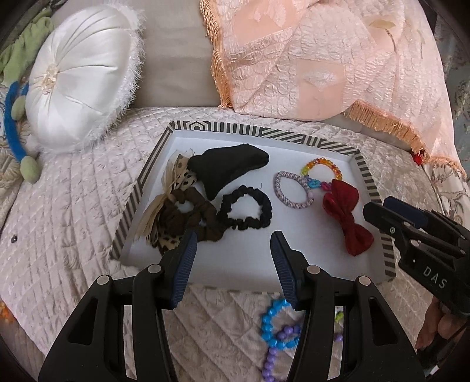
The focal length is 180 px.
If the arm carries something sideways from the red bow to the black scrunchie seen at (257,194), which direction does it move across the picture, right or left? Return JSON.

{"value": "left"}

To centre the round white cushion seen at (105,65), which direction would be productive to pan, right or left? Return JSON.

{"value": "left"}

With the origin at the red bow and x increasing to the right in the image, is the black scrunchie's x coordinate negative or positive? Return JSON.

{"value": "negative"}

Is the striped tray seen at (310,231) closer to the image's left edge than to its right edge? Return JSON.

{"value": "no"}

